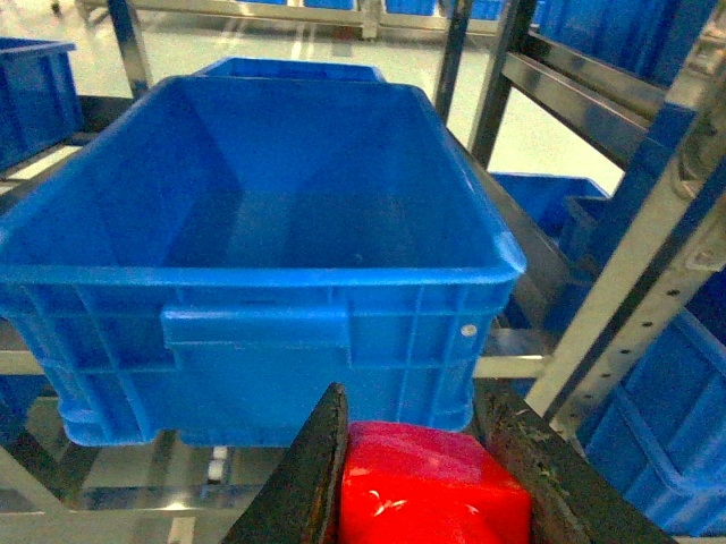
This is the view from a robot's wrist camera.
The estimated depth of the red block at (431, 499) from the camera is 7.0 centimetres.
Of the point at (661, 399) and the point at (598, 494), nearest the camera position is the point at (598, 494).
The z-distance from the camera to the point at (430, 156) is 49.4 centimetres.
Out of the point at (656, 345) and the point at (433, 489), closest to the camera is the point at (433, 489).
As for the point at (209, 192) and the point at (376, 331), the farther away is the point at (209, 192).
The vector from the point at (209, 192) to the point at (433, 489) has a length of 64.4 centimetres.
